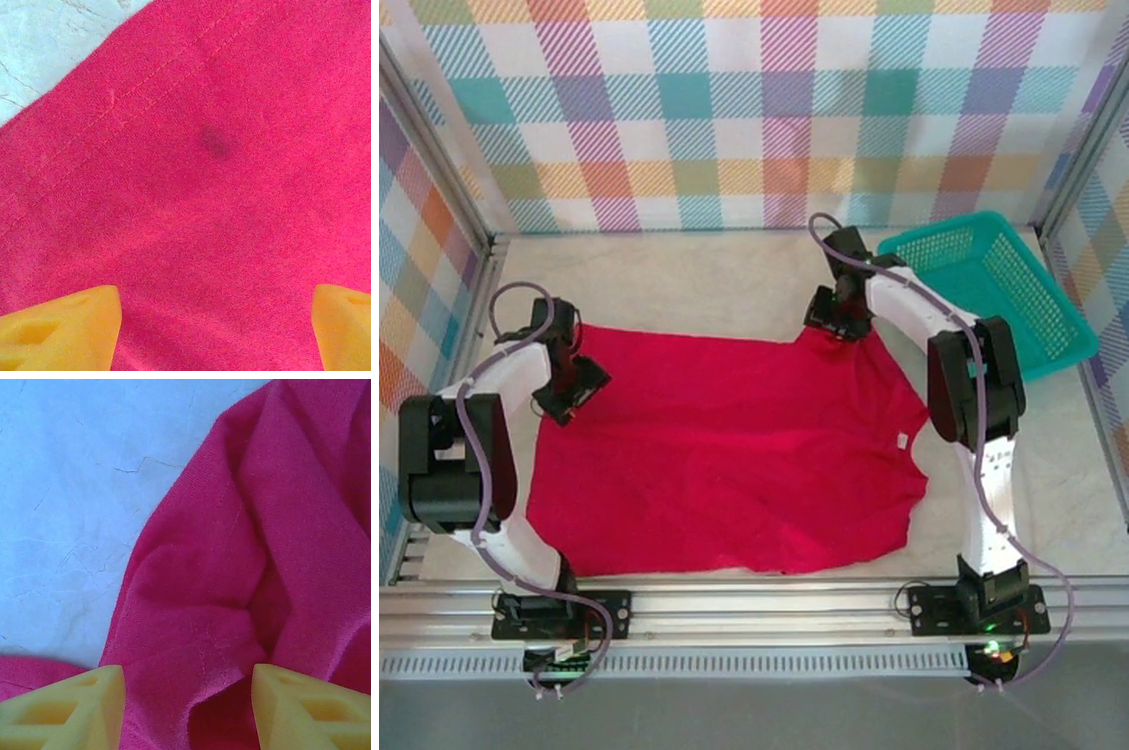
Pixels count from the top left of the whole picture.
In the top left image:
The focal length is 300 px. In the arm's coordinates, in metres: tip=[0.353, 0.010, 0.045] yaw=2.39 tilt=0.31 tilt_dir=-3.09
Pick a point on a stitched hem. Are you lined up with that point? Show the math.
Stitched hem: at (86, 124)
Spot straight below the gripper: (200, 261)
Error right in the picture: about -0.037 m
Error up in the picture: about 0.053 m
Picture right, in the arm's axes = (cos(yaw), sin(yaw)) = (cos(2.39), sin(2.39)) = (-0.731, 0.683)
Picture up, in the arm's axes = (-sin(yaw), cos(yaw)) = (-0.683, -0.731)
Move = error right * picture right + error up * picture up = -0.037 * (-0.731, 0.683) + 0.053 * (-0.683, -0.731) = (-0.009, -0.064) m
Target = tip + move = (0.353, 0.010) + (-0.009, -0.064) = (0.344, -0.054) m
Distance to move = sqrt((-0.009)^2 + (-0.064)^2) = 0.065 m
Lined up (within 0.02 m)? 0.065 >= 0.02, so no
